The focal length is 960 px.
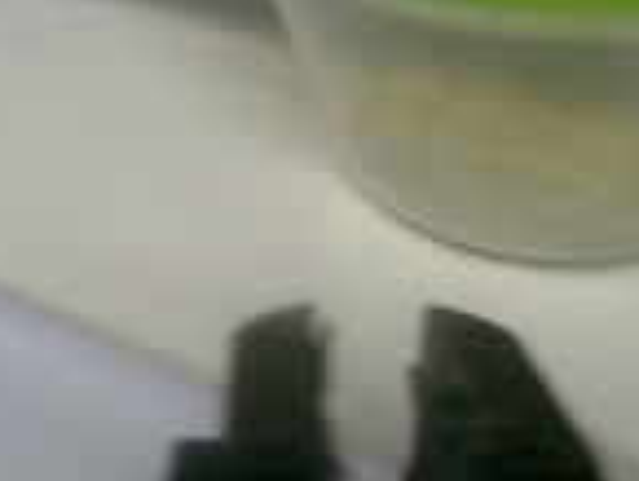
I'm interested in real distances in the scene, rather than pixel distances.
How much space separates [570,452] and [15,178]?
13.8cm

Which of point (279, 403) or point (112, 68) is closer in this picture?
point (279, 403)

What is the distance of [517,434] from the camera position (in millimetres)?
79

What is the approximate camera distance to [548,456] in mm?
76

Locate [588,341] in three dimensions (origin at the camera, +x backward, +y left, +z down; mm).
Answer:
(-147, -41, 16)

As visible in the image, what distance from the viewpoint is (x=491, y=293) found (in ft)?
0.51

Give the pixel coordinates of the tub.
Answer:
(570, 63)

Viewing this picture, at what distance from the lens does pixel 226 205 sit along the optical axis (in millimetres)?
174

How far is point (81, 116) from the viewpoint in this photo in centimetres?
19.5

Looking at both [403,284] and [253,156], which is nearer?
[403,284]

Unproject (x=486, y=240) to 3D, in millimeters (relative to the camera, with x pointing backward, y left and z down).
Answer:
(-158, -27, 0)

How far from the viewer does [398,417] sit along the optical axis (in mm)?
141

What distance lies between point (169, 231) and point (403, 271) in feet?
0.14

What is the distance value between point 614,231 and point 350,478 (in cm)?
5.6

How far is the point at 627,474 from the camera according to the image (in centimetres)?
13.3

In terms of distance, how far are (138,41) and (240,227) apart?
60 millimetres

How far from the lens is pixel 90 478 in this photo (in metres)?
0.16

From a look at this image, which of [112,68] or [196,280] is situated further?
[112,68]
